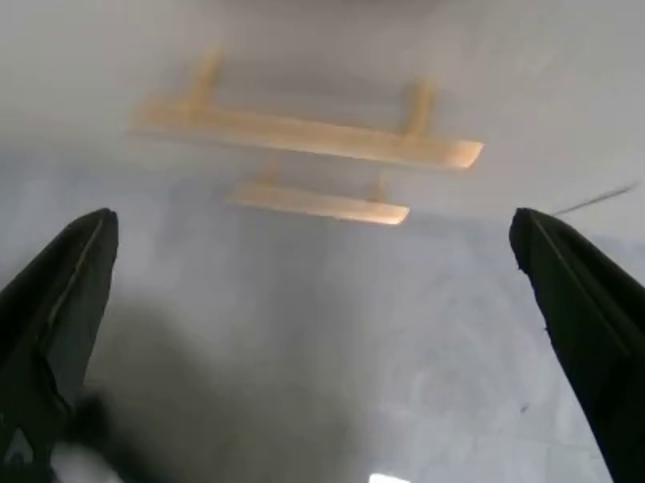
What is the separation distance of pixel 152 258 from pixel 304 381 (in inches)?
9.38

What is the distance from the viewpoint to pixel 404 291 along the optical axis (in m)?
0.631

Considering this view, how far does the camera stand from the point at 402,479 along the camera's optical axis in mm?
616

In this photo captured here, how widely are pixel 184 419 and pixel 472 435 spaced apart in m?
0.338

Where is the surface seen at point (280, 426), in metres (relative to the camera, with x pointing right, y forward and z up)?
(-0.051, 0.625, -0.220)

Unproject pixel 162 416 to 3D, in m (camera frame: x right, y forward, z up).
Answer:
(-0.196, 0.625, -0.213)

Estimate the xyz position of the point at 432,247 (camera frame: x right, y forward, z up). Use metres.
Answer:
(0.128, 0.634, -0.006)

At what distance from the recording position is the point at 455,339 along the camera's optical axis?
0.625m

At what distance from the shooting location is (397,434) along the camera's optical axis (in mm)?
617

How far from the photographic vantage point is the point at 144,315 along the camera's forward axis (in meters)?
0.626

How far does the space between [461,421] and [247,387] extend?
251mm

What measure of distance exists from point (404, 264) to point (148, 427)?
36.9 centimetres

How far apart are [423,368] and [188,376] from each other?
0.280m

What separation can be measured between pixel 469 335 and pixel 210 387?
31.3cm

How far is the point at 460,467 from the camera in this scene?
24.14 inches

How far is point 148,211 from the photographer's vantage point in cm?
64.0

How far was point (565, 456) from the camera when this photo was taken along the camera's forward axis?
2.003ft

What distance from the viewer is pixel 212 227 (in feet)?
2.093
